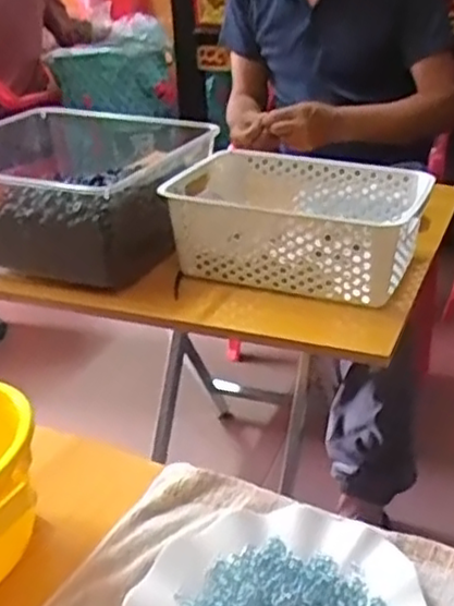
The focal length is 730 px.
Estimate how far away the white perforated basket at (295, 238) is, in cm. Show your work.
Edges: (156, 191), (419, 229)
Real span ≈ 34.4 cm
Span in pixels = √((419 − 156)² + (229 − 191)²) = 266 px
Distance from the camera = focal length × real span / span in pixels = 730 × 34.4 / 266 = 94.4 cm
